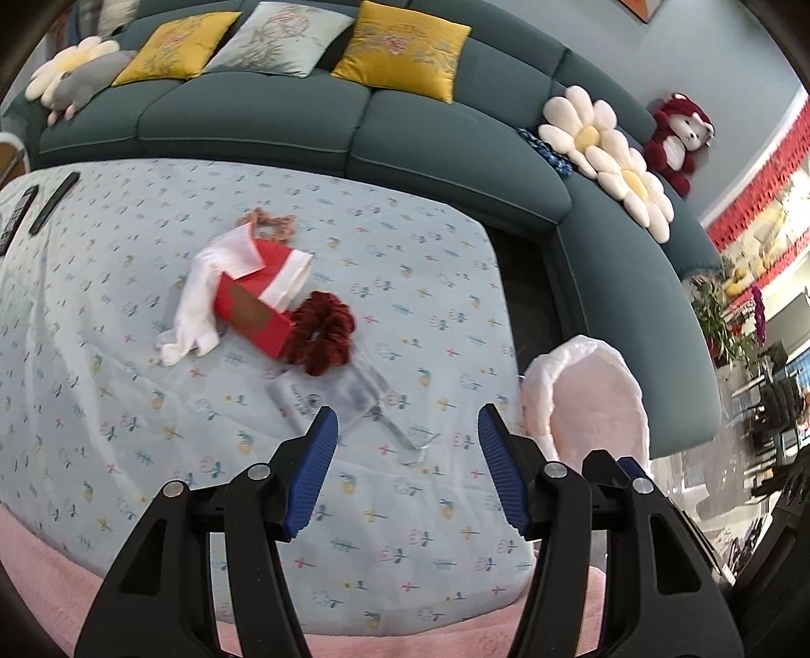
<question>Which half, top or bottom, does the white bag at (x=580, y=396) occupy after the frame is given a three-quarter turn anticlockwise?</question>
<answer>Bottom.</answer>
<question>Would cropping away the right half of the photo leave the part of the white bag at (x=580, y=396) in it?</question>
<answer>No.</answer>
